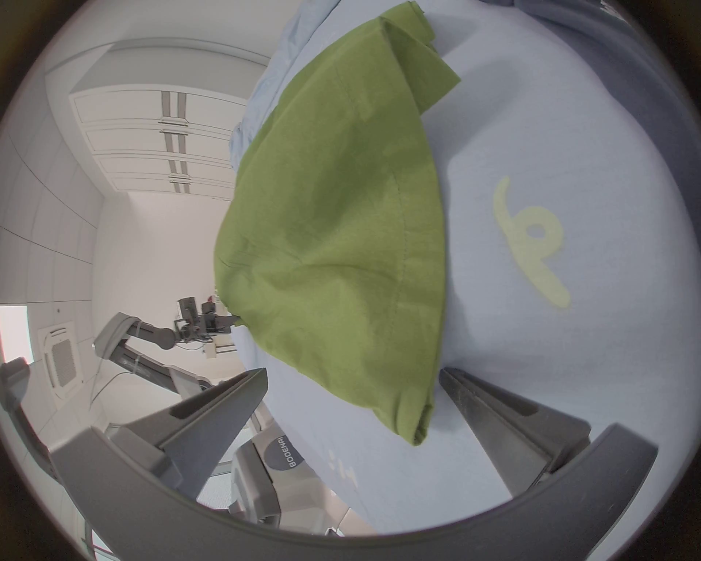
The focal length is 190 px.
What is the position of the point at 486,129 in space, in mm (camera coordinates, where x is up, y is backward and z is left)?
(63, -55, -57)

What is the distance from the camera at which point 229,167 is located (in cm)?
144.0

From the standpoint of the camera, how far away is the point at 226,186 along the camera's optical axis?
1732 mm

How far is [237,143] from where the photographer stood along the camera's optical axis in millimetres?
807

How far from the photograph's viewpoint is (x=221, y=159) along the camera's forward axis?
131.3cm

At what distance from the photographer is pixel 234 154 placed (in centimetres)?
82.9

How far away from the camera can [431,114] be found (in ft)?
0.236

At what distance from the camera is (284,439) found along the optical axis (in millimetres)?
265

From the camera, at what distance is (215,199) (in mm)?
1936

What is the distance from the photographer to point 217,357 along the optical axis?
259.6 cm
